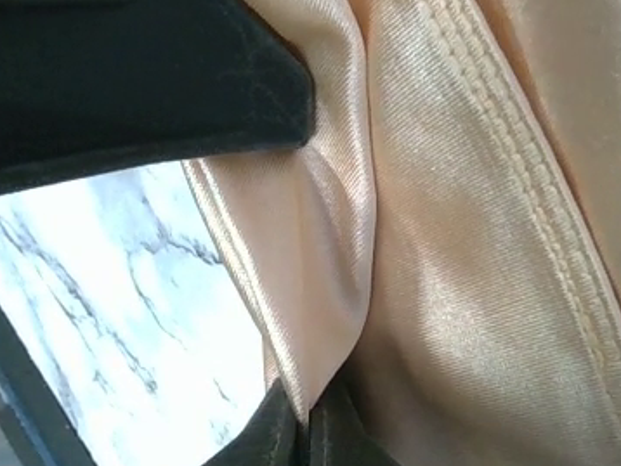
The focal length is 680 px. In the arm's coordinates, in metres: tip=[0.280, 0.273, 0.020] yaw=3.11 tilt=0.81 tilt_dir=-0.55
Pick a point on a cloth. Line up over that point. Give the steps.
Cloth: pixel (575, 224)
Where the gripper would land: (312, 391)
Error right in the image ≈ 0.050 m
Error up in the image ≈ 0.052 m
Image right, in the arm's axes = (cos(yaw), sin(yaw)) = (cos(3.11), sin(3.11)) = (-1.000, 0.032)
Image up, in the arm's axes = (-sin(yaw), cos(yaw)) = (-0.032, -1.000)
Move = error right × image right + error up × image up = 0.050 × (-1.000, 0.032) + 0.052 × (-0.032, -1.000) = (-0.052, -0.050) m
Goal = tip + move = (0.280, 0.273) + (-0.052, -0.050) = (0.228, 0.223) m
Length of the move = √((-0.052)² + (-0.050)²) = 0.072 m
Lined up before the move (within 0.02 m)? 0.072 ≥ 0.02, so no
